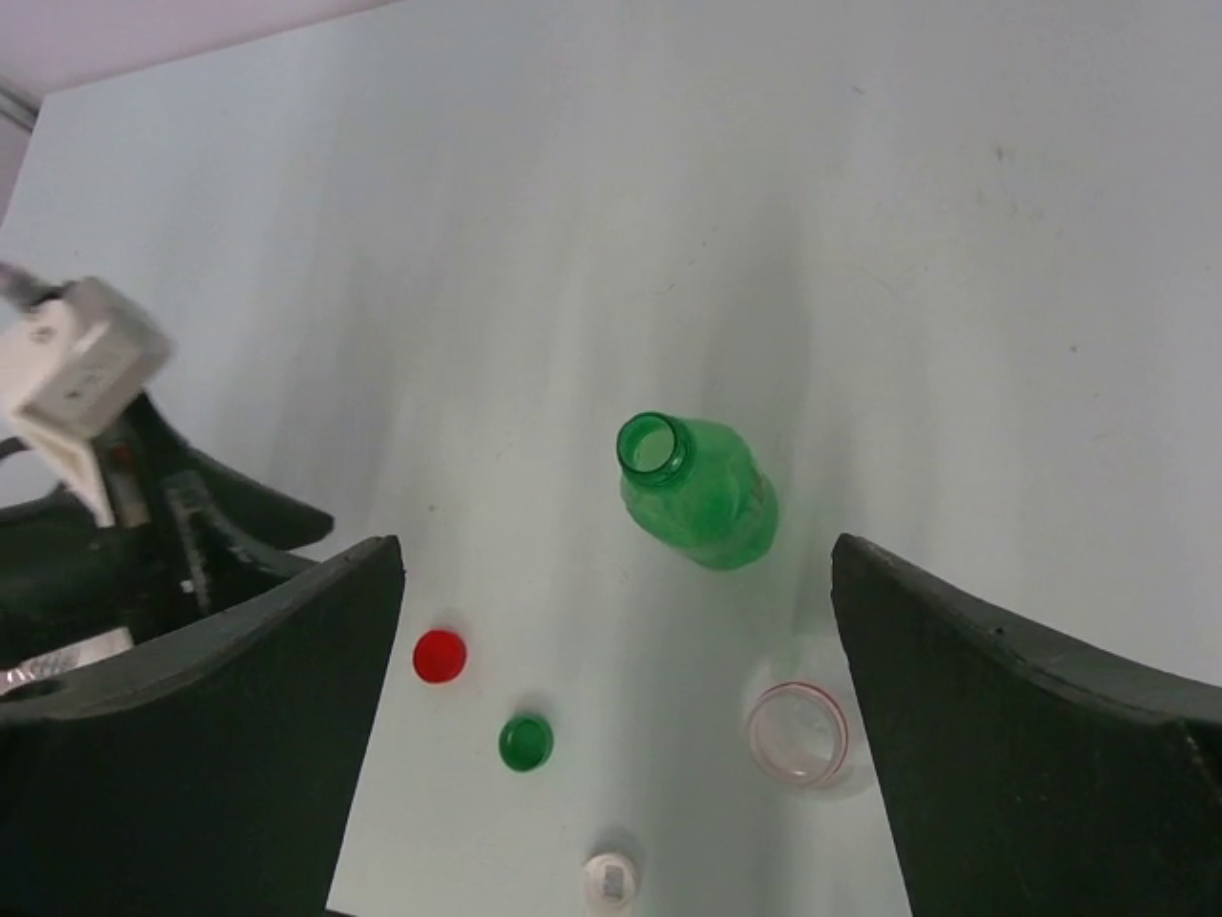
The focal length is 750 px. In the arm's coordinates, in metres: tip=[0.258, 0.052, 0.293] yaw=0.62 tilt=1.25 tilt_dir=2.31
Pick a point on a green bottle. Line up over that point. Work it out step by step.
Green bottle: pixel (694, 488)
Where the gripper would land: (796, 658)
Offset right in the picture ≈ -0.019 m
Offset up in the picture ≈ 0.056 m
Picture right, in the arm's axes = (cos(yaw), sin(yaw)) = (cos(0.62), sin(0.62)) = (0.814, 0.581)
Picture up, in the arm's axes = (-sin(yaw), cos(yaw)) = (-0.581, 0.814)
Move = offset right × picture right + offset up × picture up = -0.019 × (0.814, 0.581) + 0.056 × (-0.581, 0.814) = (-0.048, 0.035) m
New position = tip + move = (0.258, 0.052) + (-0.048, 0.035) = (0.210, 0.087) m
Distance to move = √((-0.048)² + 0.035²) = 0.059 m
Lined up already (within 0.02 m)? 0.059 ≥ 0.02, so no
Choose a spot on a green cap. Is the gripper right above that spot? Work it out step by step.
Green cap: pixel (527, 734)
Where the gripper would land: (796, 658)
Offset right in the picture ≈ -0.156 m
Offset up in the picture ≈ -0.038 m
Picture right, in the arm's axes = (cos(yaw), sin(yaw)) = (cos(0.62), sin(0.62)) = (0.814, 0.581)
Picture up, in the arm's axes = (-sin(yaw), cos(yaw)) = (-0.581, 0.814)
Move = offset right × picture right + offset up × picture up = -0.156 × (0.814, 0.581) + (-0.038) × (-0.581, 0.814) = (-0.105, -0.122) m
New position = tip + move = (0.258, 0.052) + (-0.105, -0.122) = (0.153, -0.070) m
Distance to move = √((-0.105)² + (-0.122)²) = 0.161 m
Lined up (within 0.02 m)? 0.161 ≥ 0.02, so no
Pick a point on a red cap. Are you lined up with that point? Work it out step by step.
Red cap: pixel (440, 658)
Where the gripper would land: (796, 658)
Offset right in the picture ≈ -0.216 m
Offset up in the picture ≈ 0.007 m
Picture right, in the arm's axes = (cos(yaw), sin(yaw)) = (cos(0.62), sin(0.62)) = (0.814, 0.581)
Picture up, in the arm's axes = (-sin(yaw), cos(yaw)) = (-0.581, 0.814)
Move = offset right × picture right + offset up × picture up = -0.216 × (0.814, 0.581) + 0.007 × (-0.581, 0.814) = (-0.180, -0.120) m
New position = tip + move = (0.258, 0.052) + (-0.180, -0.120) = (0.078, -0.068) m
Distance to move = √((-0.180)² + (-0.120)²) = 0.216 m
Lined up (within 0.02 m)? 0.216 ≥ 0.02, so no
